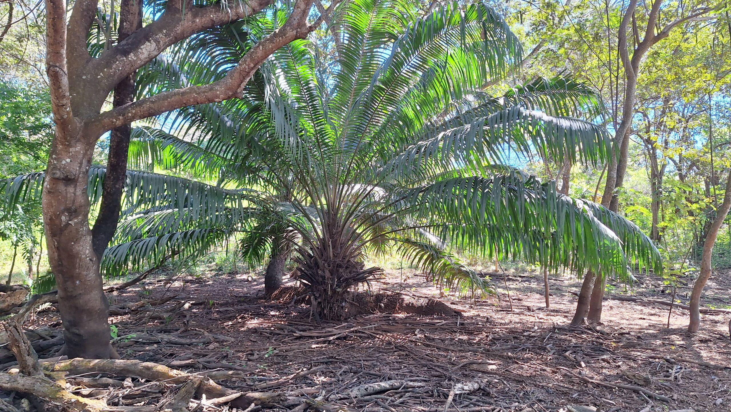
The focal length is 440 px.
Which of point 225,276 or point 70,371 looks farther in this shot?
point 225,276

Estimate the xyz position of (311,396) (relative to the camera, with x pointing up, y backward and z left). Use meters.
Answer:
(-1.36, -3.15, 0.39)

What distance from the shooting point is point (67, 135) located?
300cm

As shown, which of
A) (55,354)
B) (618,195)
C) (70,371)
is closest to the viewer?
(70,371)

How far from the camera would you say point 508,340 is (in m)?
5.00

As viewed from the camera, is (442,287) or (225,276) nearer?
(442,287)

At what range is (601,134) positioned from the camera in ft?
13.0

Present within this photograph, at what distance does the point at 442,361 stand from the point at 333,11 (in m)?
4.44

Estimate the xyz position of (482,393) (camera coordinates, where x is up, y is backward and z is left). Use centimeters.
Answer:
(-143, -337, -89)

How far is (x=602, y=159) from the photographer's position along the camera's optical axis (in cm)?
379

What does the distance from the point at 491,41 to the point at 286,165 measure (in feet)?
8.71

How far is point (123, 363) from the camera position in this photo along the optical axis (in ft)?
10.4

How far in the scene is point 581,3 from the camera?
21.9 feet

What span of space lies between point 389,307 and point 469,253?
1529mm

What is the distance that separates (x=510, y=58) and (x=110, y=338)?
4491mm

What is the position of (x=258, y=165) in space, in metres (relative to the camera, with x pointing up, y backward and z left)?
(0.49, -5.28, 1.28)

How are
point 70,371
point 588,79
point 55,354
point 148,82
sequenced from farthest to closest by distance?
point 588,79, point 148,82, point 55,354, point 70,371

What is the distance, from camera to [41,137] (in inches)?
302

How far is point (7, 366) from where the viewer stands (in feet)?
11.1

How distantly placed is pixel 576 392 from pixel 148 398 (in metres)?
3.15

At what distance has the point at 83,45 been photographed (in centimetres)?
330

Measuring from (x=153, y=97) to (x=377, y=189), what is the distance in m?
3.37

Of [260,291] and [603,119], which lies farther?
[260,291]
